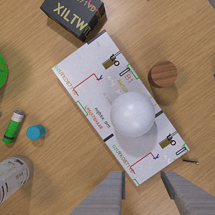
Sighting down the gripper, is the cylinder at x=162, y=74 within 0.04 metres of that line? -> No
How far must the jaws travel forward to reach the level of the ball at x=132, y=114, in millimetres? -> It's 76 millimetres.
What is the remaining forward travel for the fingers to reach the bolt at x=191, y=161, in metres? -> Something like 0.157 metres.
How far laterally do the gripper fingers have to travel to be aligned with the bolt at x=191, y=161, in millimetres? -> Around 92 millimetres right.
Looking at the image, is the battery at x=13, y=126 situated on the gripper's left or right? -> Pretty sure it's left.
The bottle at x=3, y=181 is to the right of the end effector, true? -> No
